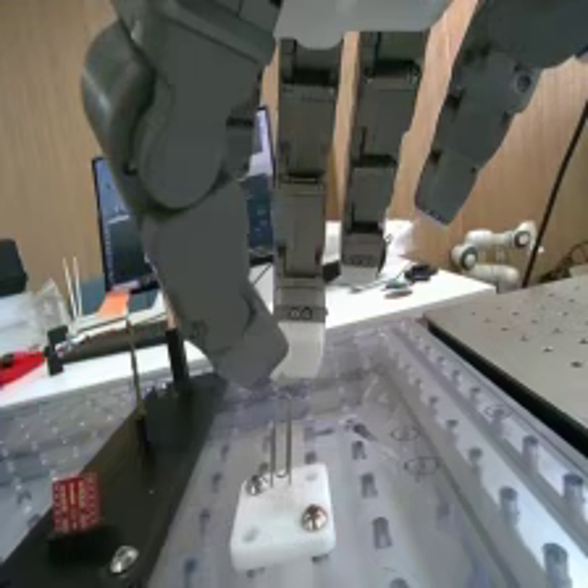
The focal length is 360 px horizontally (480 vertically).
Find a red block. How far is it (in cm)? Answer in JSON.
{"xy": [74, 502], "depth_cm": 15.0}
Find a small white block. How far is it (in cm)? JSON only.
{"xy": [282, 523], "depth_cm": 13.7}
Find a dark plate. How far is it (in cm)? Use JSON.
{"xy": [164, 460], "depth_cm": 19.8}
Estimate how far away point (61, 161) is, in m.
2.645
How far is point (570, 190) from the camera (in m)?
2.625
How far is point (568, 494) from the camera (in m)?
0.131
